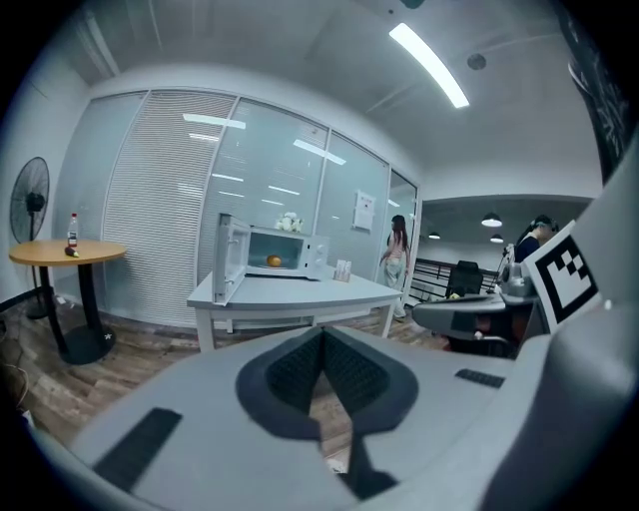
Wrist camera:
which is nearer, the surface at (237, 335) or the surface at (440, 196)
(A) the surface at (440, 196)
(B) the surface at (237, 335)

(B)

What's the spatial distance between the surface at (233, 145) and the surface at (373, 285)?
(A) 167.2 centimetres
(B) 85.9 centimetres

(A)

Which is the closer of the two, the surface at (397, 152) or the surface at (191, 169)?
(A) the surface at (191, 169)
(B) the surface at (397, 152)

(A)

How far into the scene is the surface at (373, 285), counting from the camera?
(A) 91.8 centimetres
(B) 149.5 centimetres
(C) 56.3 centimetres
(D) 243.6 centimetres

(A)

